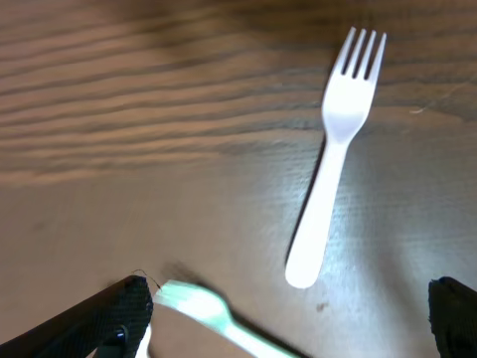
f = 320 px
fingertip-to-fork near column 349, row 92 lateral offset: Right 0.035 m.
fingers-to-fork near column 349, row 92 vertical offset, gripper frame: Up 0.038 m.
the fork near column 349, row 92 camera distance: 0.173 m.
